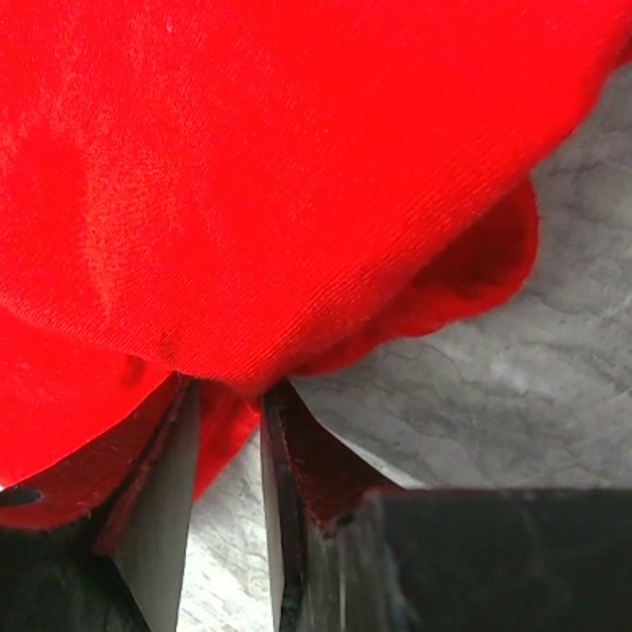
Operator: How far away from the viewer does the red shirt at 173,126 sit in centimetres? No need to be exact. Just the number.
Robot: 12
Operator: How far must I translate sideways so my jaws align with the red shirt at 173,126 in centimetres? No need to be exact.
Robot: 1 to the left
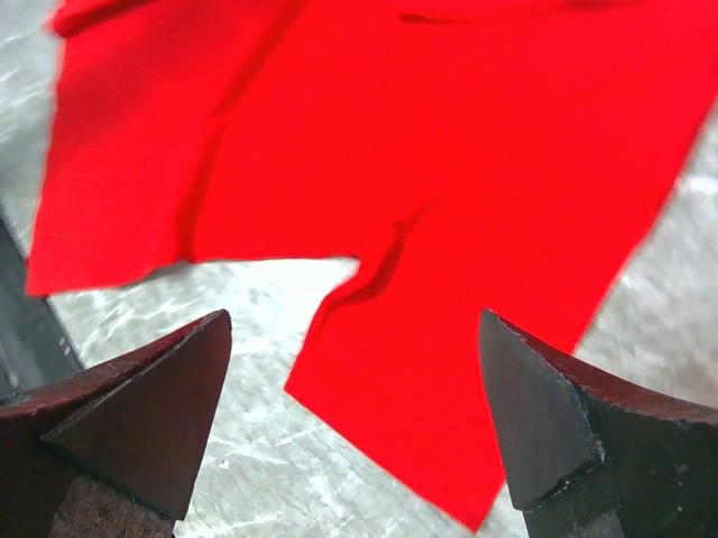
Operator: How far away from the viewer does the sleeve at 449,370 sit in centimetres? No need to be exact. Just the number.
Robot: 29
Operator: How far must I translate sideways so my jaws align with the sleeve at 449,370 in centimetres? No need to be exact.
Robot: 6 to the right
